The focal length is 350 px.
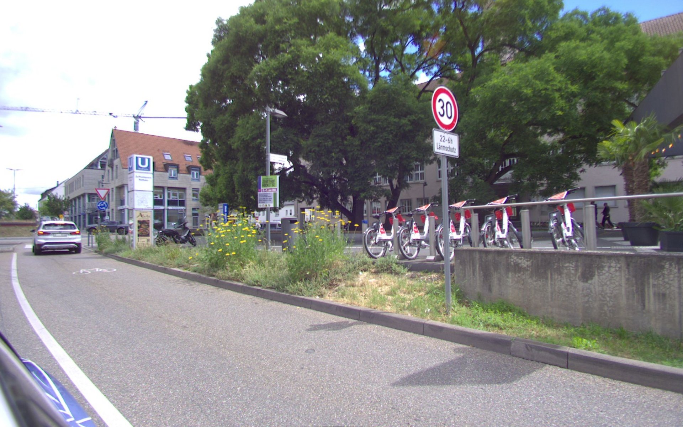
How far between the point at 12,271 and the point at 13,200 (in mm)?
35594

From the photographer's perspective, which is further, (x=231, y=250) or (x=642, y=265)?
(x=231, y=250)

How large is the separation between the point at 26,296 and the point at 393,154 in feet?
42.4

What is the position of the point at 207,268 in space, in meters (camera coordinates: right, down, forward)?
(-3.40, 1.44, 9.38)

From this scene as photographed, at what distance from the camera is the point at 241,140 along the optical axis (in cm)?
1737

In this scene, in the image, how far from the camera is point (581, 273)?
4.41 meters

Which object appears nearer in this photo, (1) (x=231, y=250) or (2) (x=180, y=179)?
(1) (x=231, y=250)

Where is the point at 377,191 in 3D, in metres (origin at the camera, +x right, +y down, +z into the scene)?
(1.91, -0.92, 16.51)

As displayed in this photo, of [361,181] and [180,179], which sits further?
[180,179]

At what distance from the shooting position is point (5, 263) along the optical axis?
13.2 meters

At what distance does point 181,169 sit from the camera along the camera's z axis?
201 feet

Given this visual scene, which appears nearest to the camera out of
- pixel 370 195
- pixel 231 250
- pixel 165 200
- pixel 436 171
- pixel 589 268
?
pixel 589 268

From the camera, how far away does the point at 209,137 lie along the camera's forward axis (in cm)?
2158

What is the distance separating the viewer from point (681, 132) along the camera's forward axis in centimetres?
818

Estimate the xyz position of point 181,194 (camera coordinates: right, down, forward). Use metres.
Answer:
(-26.46, -3.05, 60.70)

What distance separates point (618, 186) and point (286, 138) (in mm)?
25681

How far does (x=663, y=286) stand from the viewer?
3810mm

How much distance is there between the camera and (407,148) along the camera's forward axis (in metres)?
15.7

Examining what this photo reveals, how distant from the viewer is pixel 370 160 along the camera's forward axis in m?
16.2

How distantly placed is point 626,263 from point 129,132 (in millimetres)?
70078

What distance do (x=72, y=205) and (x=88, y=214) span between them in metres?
3.01

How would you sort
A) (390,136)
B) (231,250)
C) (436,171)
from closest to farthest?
1. (231,250)
2. (390,136)
3. (436,171)

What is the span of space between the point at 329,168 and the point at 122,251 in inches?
385
